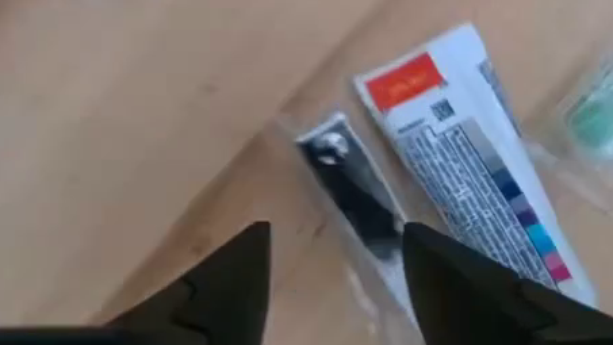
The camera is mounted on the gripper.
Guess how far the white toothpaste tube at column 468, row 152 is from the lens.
118 mm
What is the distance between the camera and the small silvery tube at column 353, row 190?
124 mm
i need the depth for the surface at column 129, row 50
118 mm
